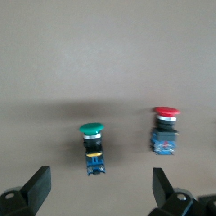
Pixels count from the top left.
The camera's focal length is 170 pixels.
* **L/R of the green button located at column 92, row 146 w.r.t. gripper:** Left.
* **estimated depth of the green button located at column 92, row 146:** 11 in.
